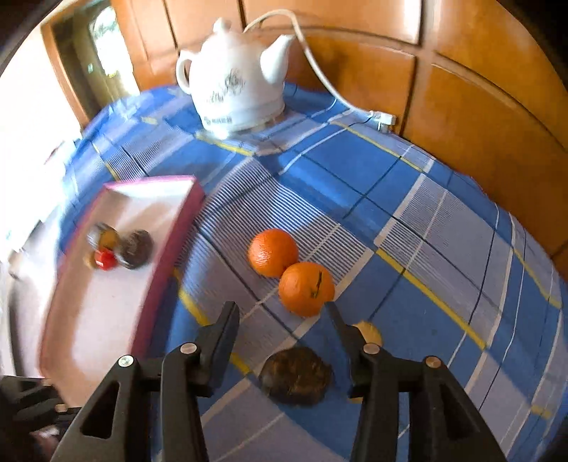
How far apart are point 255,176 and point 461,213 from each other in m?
0.263

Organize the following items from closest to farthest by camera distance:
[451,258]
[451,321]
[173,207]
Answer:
[451,321] < [451,258] < [173,207]

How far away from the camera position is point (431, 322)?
0.504 feet

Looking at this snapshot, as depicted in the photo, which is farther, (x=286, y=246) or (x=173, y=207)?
(x=173, y=207)

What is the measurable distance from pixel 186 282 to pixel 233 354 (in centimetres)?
7.0

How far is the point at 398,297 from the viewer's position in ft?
0.557

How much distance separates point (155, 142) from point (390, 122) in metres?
0.421

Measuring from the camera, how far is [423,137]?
0.884ft

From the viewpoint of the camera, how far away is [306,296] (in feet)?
0.479

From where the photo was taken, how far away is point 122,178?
0.953 ft

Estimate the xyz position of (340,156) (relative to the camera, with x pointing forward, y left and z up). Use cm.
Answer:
(25.5, -7.9, 11.7)

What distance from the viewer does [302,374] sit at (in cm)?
12.1

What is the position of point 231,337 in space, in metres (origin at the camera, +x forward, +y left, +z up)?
(0.094, 0.023, -0.041)

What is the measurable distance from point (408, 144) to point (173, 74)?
2.973 ft

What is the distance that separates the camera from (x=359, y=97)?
0.302m

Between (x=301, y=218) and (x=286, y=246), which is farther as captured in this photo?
(x=301, y=218)

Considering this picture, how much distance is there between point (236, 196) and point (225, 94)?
16.6 centimetres

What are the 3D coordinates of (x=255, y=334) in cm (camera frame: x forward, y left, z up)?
(16.5, 2.0, -6.9)

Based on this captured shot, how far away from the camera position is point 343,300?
175 millimetres

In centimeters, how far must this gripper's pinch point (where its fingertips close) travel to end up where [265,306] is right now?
5.0

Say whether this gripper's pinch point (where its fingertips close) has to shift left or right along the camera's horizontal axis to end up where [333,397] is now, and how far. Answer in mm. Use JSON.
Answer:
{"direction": "right", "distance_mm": 40}

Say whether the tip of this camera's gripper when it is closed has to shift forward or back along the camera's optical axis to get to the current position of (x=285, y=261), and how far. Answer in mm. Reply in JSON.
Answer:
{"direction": "forward", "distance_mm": 36}

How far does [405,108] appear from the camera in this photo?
258mm

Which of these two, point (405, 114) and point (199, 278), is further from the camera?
point (405, 114)

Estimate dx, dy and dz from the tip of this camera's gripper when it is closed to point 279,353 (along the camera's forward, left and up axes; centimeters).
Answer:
(0.9, 0.1, -3.6)

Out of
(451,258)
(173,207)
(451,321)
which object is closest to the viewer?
(451,321)

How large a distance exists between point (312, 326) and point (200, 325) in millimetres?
88
